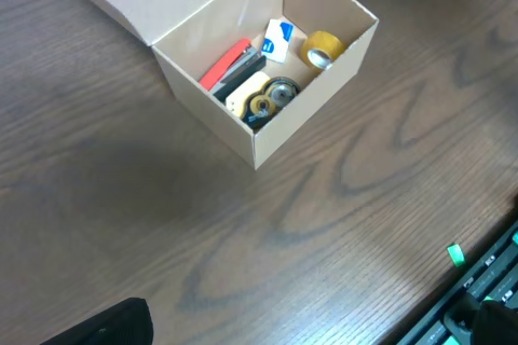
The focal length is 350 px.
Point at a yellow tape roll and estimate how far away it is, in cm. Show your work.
Location: (322, 47)
Edge pixels: (307, 63), (334, 36)
Size in the image = √((334 − 307)² + (63 − 36)²) = 38 px
Actual size ≈ 4.6 cm
Depth = focal length × actual size / size in the image = 350 × 4.6 / 38 = 42.4 cm
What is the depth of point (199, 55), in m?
0.404
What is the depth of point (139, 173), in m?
0.397
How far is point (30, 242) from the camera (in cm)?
36.5
